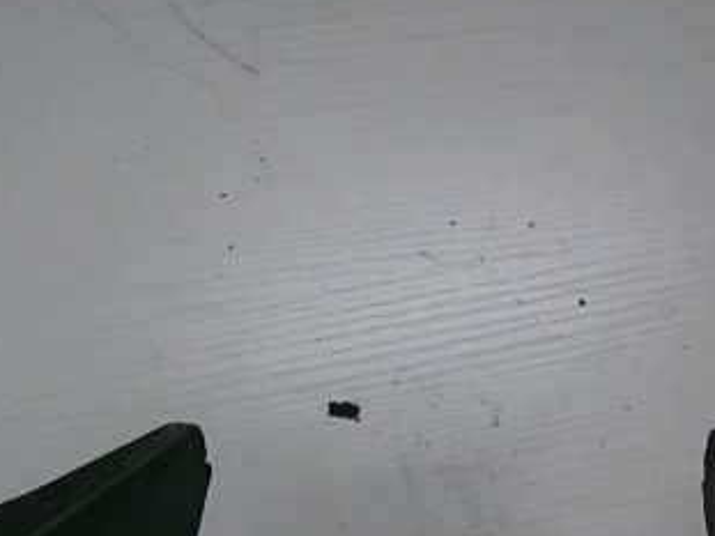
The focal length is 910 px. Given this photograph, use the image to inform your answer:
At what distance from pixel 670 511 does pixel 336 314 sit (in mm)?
126

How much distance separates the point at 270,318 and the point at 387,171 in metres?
0.063

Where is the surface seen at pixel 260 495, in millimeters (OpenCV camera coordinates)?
(-30, 72, 287)

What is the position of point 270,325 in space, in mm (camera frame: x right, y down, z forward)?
(-28, 19, 300)

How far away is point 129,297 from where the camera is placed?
305mm

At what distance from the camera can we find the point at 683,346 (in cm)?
28.9

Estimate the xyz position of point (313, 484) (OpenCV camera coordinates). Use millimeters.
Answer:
(-14, 69, 286)

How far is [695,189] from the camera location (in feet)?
0.989

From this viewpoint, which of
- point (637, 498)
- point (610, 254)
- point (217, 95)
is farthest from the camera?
point (217, 95)

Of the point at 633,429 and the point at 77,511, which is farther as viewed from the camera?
the point at 633,429

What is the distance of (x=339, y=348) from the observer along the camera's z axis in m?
0.296

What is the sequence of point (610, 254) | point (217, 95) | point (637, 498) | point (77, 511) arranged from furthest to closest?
point (217, 95), point (610, 254), point (637, 498), point (77, 511)

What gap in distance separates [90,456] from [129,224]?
7.6 cm

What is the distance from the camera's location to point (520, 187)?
306 millimetres

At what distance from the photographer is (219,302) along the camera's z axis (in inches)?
11.91

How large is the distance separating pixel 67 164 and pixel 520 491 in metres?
0.184

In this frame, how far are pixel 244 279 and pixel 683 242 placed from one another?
147 mm

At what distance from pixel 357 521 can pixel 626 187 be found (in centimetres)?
14.3

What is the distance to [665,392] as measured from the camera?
286 millimetres

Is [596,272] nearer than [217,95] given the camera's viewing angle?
Yes

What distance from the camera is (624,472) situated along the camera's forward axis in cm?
28.0

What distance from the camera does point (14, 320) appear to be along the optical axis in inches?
12.03

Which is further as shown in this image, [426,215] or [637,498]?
[426,215]
